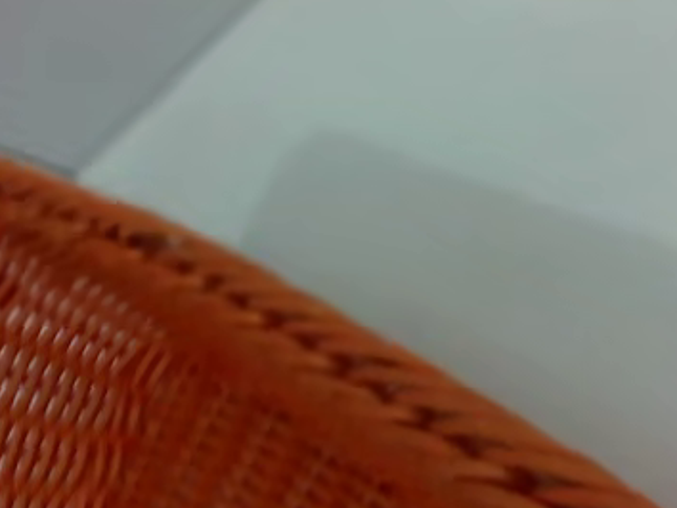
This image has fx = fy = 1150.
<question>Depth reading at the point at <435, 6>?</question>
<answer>16.5 inches</answer>
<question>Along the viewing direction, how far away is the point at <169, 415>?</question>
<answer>16.0 inches</answer>
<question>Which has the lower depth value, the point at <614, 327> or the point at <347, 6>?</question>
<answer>the point at <614, 327></answer>
